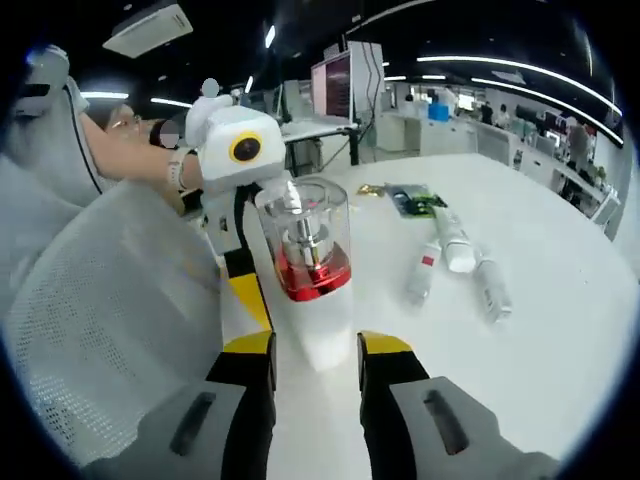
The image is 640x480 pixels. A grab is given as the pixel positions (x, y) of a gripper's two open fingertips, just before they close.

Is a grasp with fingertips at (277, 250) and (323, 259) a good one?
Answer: No

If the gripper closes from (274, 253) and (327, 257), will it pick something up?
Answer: No

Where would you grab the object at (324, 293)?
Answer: [[246, 257], [369, 237]]

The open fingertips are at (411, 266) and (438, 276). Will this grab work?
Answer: Yes

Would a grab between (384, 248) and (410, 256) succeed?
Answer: No

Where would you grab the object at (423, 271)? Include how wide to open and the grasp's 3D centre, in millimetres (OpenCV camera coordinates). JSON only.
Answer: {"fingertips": [[407, 270], [440, 281]], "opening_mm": 47, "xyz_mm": [137, 45, 246]}

